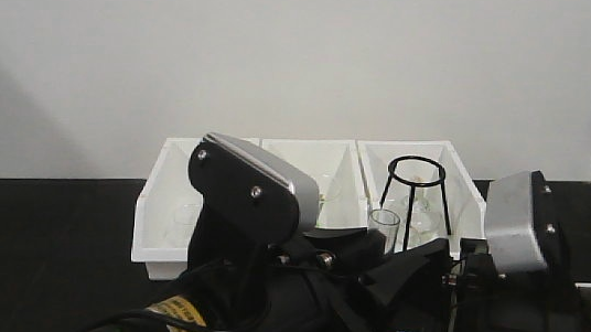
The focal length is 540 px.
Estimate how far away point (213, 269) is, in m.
0.256
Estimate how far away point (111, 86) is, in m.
0.930
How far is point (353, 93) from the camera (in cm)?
92.8
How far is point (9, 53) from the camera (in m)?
0.904
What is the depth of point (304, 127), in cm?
96.0
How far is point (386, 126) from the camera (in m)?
0.954
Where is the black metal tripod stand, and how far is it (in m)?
(391, 172), 0.899 m
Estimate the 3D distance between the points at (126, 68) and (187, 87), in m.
0.107
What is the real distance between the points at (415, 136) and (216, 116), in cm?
35.0
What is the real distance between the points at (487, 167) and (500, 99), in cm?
13.1
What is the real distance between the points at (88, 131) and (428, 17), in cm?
61.9
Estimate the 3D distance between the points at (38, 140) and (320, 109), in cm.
51.3
